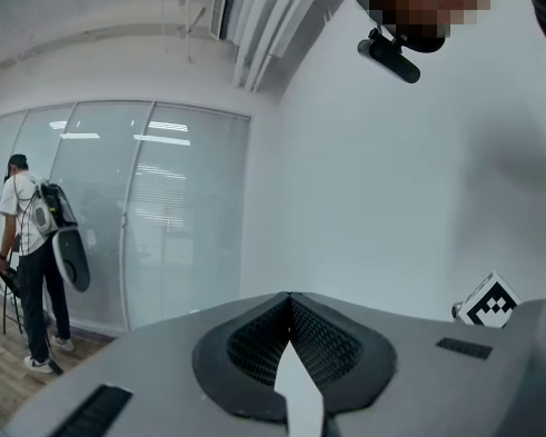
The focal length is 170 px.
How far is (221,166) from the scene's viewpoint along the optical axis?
5.197ft

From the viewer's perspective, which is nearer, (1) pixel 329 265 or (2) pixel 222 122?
(1) pixel 329 265

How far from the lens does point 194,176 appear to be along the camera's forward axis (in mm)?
1497

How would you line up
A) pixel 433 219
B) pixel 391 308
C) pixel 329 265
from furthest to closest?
1. pixel 329 265
2. pixel 391 308
3. pixel 433 219

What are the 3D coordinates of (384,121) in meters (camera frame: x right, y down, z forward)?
(0.410, -0.361, 0.491)

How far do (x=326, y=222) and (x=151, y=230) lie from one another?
4.803 feet

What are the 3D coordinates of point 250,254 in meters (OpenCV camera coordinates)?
(-0.214, 0.341, 1.591)

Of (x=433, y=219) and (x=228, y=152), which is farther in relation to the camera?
(x=228, y=152)

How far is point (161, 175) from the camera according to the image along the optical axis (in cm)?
140.1

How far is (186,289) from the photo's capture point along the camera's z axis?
55.76 inches

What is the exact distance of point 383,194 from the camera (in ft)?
1.685

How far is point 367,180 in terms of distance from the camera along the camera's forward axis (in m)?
0.581

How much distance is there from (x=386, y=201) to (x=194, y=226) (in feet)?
4.879

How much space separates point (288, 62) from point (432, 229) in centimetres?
252.1

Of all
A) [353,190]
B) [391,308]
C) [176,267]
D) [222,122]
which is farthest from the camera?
[222,122]

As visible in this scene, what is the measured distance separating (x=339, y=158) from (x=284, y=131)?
98.8 cm

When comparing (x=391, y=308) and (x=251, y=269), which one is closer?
(x=391, y=308)

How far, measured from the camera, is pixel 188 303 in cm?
141.1

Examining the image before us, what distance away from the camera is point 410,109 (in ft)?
1.252

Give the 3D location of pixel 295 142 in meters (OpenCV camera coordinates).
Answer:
(0.173, -0.608, 1.262)

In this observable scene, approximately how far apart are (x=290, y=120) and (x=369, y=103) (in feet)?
3.143

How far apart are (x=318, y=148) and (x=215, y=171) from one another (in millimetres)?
1049

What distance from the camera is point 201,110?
5.032 ft
